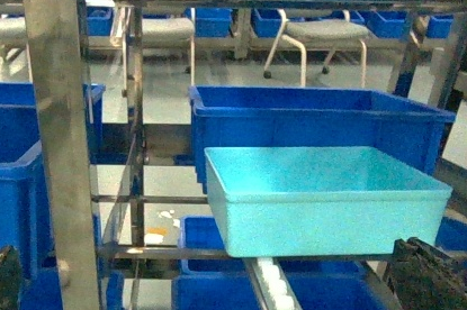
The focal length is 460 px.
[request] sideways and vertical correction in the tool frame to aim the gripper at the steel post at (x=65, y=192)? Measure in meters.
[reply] Go 0.10 m left and 0.16 m down.
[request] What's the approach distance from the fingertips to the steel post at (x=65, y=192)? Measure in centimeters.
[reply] That'd be 25 cm.
